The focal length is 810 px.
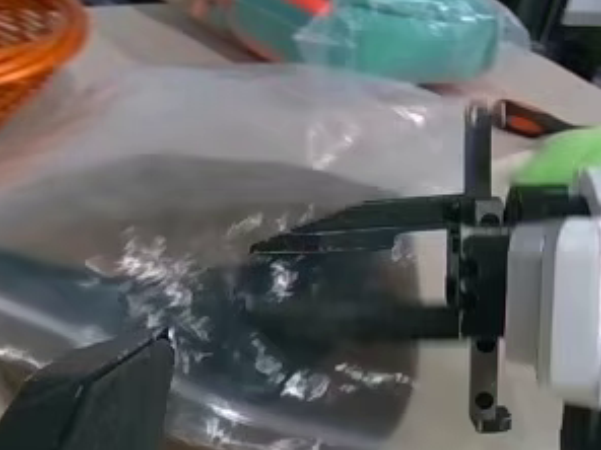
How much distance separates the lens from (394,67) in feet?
2.14

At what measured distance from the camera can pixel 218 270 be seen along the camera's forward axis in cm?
28.9

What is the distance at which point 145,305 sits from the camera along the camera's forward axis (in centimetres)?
27.8

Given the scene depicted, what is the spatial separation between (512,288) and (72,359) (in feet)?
0.53

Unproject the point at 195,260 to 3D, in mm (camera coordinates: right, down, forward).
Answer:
(-37, 14, 294)

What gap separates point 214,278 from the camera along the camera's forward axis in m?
0.29

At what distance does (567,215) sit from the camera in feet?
0.72

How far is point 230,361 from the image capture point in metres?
0.27

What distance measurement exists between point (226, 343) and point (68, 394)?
19.9 centimetres

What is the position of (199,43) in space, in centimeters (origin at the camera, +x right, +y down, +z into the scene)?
(-8.6, -15.6, 72.9)

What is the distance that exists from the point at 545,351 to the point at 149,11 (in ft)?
2.13

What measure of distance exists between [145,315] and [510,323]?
123 millimetres

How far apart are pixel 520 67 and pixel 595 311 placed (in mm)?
705

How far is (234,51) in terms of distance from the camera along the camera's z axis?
0.72 m

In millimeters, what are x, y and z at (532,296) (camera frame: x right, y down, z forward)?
(65, 20, 219)

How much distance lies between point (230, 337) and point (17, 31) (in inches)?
14.04

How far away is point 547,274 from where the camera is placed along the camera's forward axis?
0.672 ft

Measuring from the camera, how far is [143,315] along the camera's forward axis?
0.28 m
